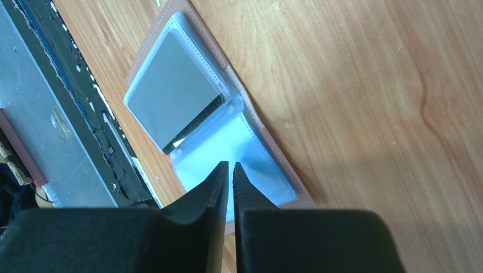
Prompt: Along the approach direction, how far is the card holder seen at [187, 99] past the fingertips?
Response: approximately 41 mm

Prompt: Is the card holder seen at [187, 99] positioned to the left or right of the gripper in this frame?
Response: left

